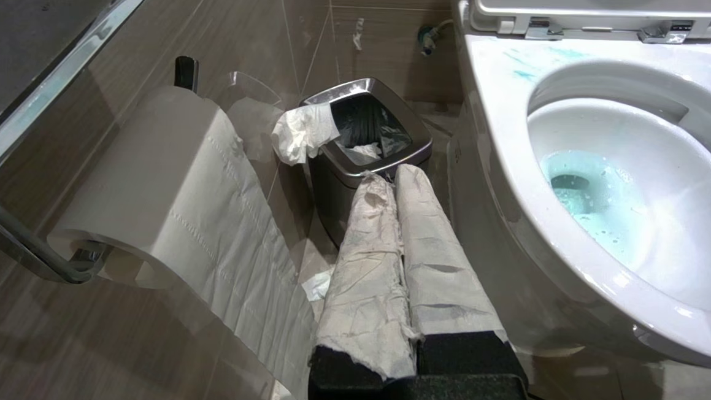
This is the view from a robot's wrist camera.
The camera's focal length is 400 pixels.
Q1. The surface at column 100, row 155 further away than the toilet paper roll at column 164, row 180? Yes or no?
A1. Yes

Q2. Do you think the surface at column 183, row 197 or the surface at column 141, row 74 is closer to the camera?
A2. The surface at column 183, row 197

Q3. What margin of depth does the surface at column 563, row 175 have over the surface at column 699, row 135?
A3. 12.5 cm

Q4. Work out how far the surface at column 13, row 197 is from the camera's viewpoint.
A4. 21.5 cm

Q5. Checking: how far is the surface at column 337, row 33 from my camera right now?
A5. 103.5 cm

